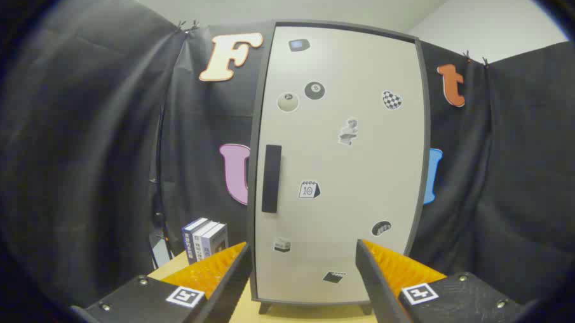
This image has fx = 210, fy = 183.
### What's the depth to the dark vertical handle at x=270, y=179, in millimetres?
about 387 mm

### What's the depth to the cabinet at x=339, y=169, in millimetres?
about 386 mm

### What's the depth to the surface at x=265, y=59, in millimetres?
about 387 mm

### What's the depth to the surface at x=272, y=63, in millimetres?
about 388 mm

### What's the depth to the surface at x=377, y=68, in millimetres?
about 377 mm

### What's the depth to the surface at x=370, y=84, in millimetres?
about 378 mm

